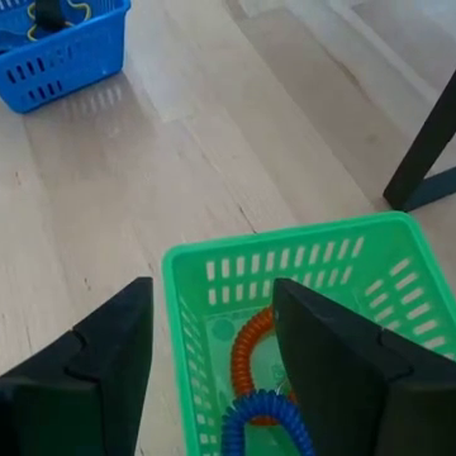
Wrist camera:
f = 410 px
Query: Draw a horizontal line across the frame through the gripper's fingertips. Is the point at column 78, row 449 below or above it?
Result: In the frame, the point at column 78, row 449 is below the gripper's fingertips.
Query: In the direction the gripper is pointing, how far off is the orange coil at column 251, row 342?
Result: About 7.6cm along the axis.
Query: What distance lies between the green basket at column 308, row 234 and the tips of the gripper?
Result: Distance is 8.6cm.
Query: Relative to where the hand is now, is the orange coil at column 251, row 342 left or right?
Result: Right, that's it.
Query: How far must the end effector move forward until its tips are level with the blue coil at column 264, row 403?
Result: That'd be 4.1cm.
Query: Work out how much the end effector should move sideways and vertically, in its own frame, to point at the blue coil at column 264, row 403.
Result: The alignment correction needed for the blue coil at column 264, row 403 in the gripper's frame is 2.5cm to the right and 7.6cm down.
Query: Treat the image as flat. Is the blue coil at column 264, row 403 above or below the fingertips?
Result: The blue coil at column 264, row 403 appears below the fingertips in the image.
